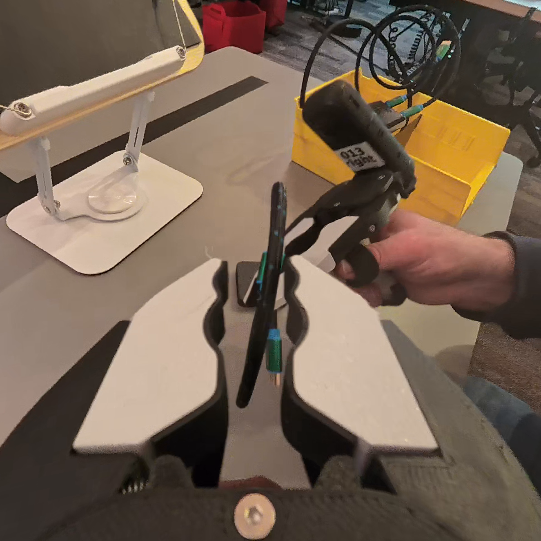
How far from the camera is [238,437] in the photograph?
0.29 m

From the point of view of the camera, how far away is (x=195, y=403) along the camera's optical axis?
0.07 m

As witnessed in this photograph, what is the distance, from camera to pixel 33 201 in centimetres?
43.4

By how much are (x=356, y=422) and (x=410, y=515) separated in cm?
1.8

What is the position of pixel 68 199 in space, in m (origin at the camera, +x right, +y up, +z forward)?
(-0.276, 0.096, 0.443)

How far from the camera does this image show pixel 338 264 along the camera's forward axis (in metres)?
0.26

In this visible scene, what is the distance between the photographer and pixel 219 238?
448 millimetres

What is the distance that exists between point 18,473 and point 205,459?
10.03 inches

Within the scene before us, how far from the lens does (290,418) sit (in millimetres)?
70

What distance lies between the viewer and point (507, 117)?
7.821 feet

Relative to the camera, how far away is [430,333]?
400 millimetres

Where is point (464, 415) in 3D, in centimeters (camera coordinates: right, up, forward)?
(4.0, -3.0, 6.8)

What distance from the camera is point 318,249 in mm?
252

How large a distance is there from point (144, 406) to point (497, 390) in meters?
0.49

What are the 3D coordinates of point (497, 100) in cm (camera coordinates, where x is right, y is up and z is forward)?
(179.4, 134.0, 278.6)

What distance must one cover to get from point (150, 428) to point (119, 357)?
2.3cm
